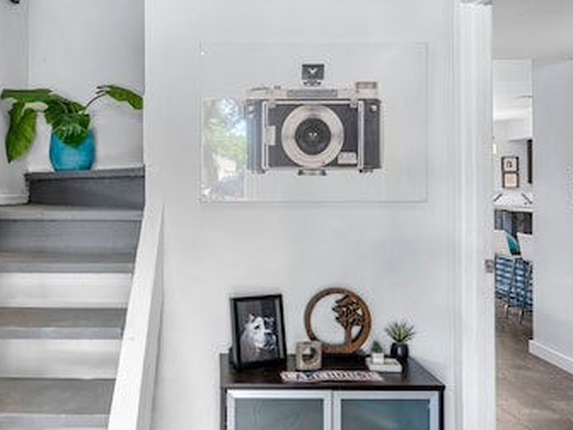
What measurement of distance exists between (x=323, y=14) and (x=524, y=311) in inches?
175

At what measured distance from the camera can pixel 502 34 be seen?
3.43 m

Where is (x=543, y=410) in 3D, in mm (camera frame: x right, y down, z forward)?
(1393, 1074, 3280)

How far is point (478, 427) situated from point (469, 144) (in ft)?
3.82

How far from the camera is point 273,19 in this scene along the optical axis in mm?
2310

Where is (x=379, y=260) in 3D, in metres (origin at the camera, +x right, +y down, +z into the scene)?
(0.39, 0.19, 2.42)

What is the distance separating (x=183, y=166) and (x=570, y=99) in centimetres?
308

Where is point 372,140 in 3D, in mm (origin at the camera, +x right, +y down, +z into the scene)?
(359, -324, 2380)

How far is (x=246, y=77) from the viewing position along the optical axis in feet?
7.51

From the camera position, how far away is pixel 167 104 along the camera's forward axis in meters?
2.25

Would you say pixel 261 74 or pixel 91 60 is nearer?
pixel 261 74

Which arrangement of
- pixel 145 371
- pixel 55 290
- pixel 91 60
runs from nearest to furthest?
1. pixel 145 371
2. pixel 55 290
3. pixel 91 60

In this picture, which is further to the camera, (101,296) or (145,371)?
(101,296)

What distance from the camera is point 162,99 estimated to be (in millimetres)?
2239

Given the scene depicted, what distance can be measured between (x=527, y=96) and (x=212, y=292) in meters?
5.33

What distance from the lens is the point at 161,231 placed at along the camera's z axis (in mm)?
2094

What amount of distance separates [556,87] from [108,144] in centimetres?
324

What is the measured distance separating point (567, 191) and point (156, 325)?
3343 millimetres

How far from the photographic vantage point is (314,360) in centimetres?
219

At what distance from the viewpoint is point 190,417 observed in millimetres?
2313

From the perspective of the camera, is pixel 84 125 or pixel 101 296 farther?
pixel 84 125

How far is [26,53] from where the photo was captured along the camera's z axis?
118 inches

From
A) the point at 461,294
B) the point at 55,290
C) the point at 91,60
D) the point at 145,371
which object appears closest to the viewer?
the point at 145,371
